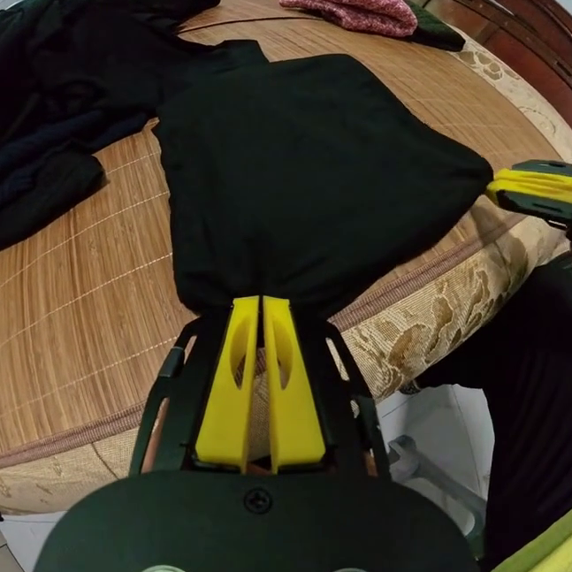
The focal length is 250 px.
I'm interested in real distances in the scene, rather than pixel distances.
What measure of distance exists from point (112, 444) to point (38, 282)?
0.620 feet

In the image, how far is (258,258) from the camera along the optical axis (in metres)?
0.189

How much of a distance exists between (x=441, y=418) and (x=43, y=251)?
1.203 metres

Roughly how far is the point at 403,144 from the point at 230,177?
0.638ft

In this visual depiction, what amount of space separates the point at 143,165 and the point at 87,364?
230 mm

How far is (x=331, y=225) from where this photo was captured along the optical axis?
19.8 cm

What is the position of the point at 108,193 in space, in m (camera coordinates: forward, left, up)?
(0.230, 0.200, 0.112)

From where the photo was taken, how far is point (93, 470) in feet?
0.452

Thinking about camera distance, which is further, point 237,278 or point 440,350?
point 440,350

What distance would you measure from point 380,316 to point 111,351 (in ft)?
0.768

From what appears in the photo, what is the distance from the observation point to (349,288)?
200 mm

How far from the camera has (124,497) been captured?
0.116 feet

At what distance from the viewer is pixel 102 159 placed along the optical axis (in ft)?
0.818

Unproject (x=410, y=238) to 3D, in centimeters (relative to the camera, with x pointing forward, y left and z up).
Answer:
(20.9, -11.2, 4.4)

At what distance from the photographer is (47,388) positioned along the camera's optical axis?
0.486ft

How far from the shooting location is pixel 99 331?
0.176m

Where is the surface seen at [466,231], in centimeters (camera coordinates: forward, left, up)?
(25.6, -21.8, 6.9)

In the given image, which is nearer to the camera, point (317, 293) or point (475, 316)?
point (317, 293)

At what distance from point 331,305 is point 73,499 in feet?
1.075

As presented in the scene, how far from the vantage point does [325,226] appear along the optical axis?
197mm

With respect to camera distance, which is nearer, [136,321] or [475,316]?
[136,321]
